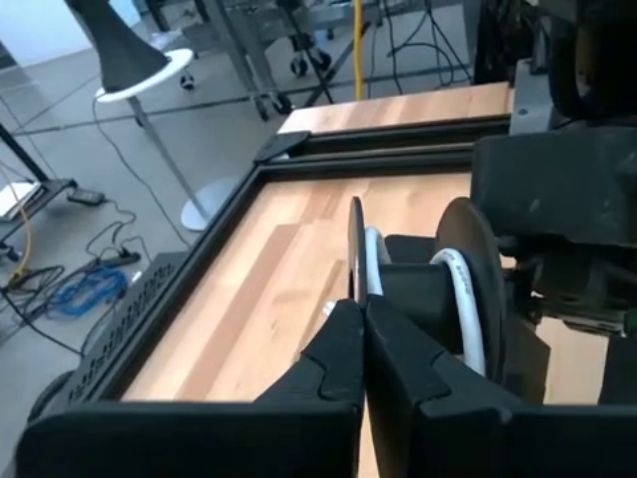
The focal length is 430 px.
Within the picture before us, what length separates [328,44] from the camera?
290.1 centimetres

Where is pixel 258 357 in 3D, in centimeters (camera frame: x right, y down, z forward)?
(-4.8, 9.5, 34.3)

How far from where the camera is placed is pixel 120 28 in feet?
4.86

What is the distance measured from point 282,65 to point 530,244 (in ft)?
9.76

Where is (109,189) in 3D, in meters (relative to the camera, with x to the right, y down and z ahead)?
(-1.226, -0.292, 2.531)

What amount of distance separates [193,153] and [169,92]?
4.286 feet

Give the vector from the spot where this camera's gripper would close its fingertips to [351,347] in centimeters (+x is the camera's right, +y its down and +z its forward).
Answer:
(-0.6, -0.1, -3.4)

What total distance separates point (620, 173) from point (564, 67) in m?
0.07

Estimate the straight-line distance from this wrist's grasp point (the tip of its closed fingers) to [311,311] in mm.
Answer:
255

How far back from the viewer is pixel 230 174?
2.17 meters

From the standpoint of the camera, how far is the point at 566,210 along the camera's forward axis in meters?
0.12

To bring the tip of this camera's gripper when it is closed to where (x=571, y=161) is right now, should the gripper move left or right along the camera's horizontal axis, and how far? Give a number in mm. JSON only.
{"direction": "right", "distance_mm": 62}

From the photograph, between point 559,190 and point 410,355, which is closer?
point 410,355

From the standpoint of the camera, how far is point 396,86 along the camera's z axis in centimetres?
226.1

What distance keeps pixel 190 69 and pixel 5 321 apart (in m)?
2.69

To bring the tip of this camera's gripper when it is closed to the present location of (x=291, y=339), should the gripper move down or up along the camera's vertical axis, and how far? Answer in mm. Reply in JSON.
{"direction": "down", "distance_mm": 61}

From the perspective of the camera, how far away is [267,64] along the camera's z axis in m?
2.38

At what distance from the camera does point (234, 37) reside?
226.2 cm

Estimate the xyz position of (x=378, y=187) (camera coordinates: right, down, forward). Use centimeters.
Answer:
(6.4, -5.4, 45.6)

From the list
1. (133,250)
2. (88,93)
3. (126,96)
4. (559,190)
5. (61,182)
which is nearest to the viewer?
(559,190)

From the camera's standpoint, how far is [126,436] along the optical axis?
3.4 cm

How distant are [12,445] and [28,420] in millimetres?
79

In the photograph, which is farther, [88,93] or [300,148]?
[88,93]

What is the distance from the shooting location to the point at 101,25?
145.3 cm

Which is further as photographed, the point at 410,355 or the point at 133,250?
the point at 133,250

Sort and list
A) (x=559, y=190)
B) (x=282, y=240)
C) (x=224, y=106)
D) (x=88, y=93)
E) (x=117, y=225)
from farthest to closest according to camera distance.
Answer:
(x=88, y=93), (x=224, y=106), (x=117, y=225), (x=282, y=240), (x=559, y=190)

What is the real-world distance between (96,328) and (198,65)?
2887mm
